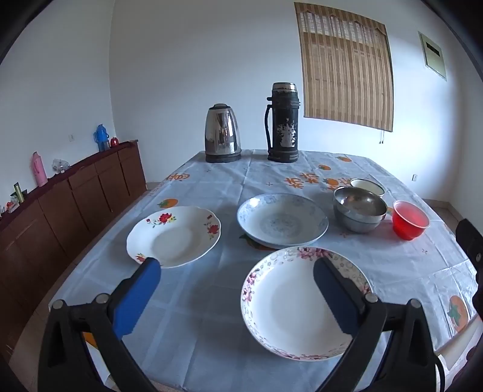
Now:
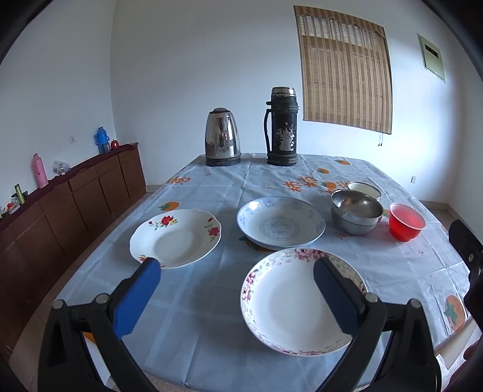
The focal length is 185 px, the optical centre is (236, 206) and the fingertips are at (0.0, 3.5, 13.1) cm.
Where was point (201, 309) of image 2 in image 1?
[199, 309]
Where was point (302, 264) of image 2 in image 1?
[304, 263]
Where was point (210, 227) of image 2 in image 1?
[209, 225]
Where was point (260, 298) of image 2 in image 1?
[261, 299]
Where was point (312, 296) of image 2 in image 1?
[315, 297]
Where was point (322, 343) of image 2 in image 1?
[326, 346]
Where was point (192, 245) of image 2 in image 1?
[190, 243]
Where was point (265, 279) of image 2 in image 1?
[266, 279]
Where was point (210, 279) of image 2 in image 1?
[208, 279]
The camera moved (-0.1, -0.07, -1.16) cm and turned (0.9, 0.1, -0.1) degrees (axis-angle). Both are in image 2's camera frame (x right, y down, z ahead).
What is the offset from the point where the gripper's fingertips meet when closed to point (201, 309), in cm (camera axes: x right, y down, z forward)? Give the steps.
Same point in image 1: (199, 309)
Lens distortion: too large to triangulate
Estimated depth: about 22.3 cm
Right of the camera: about -4.7 cm
Down from the camera: about 14.2 cm
Offset = (right, down, depth) - fingertips = (-4.7, 14.2, 22.3) - (0.0, 3.5, 13.1) = (-4.7, 10.7, 9.2) cm
Would the fingertips close on that exact spot? no
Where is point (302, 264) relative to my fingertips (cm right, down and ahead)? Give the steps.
Same point in image 1: (304, 263)
Lens distortion: small
With the camera's turn undone = (304, 263) rotated by (-0.9, -0.1, 0.1) degrees = (304, 266)
Shift in x = 304 - 302 = 2 px, too small to triangulate
Estimated depth: about 26.9 cm
Right of the camera: about 10.5 cm
Down from the camera: about 9.3 cm
Offset = (right, down, depth) - fingertips = (10.5, 9.3, 26.9) - (0.0, 3.5, 13.1) = (10.5, 5.8, 13.8) cm
Would the fingertips close on that exact spot? no
